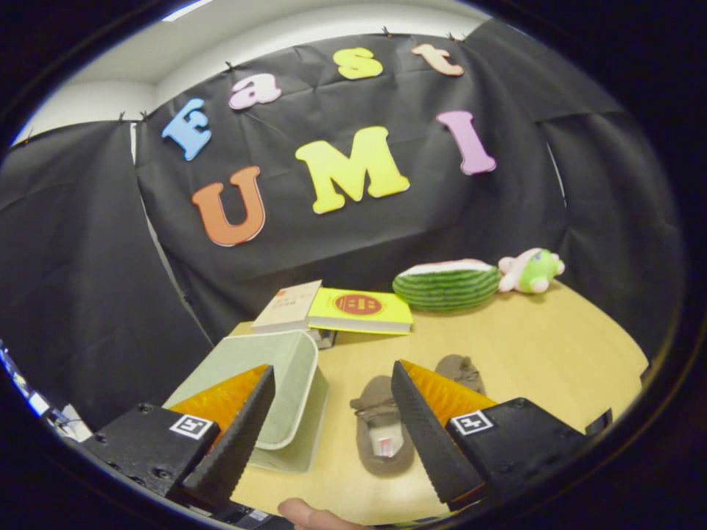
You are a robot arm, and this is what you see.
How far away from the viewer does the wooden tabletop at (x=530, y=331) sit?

414 mm

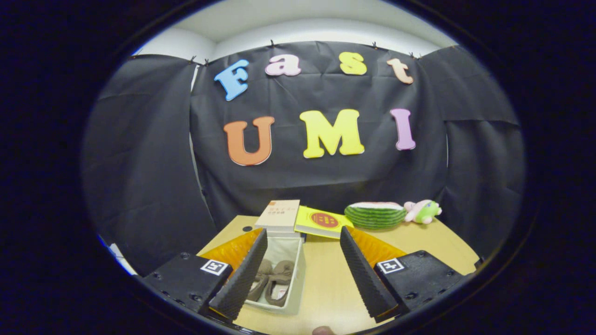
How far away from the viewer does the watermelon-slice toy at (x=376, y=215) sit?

588 mm

